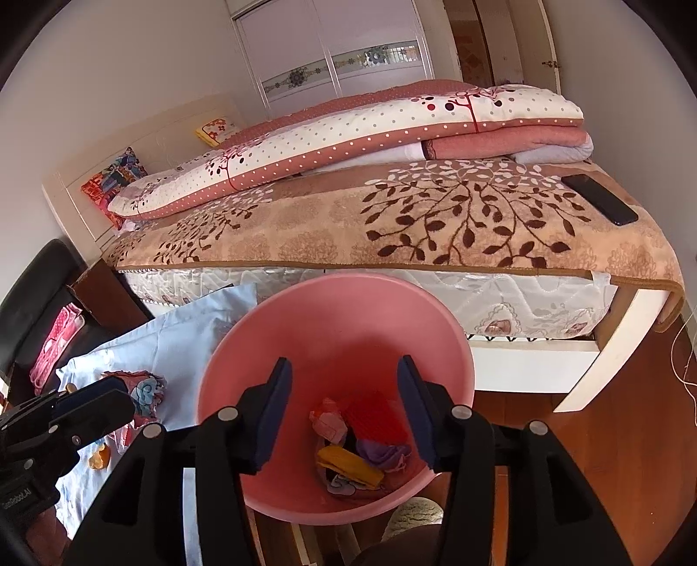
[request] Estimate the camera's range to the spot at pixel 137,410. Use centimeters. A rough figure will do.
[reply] 21 cm.
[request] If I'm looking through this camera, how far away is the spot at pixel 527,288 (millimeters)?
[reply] 319 mm.
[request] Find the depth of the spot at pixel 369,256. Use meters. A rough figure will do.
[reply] 0.37 m.
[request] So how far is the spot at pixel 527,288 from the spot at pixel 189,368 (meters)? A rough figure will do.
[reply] 0.46 m.
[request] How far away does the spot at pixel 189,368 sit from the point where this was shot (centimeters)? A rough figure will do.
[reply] 28 cm.
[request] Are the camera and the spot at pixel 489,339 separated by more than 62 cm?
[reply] No.
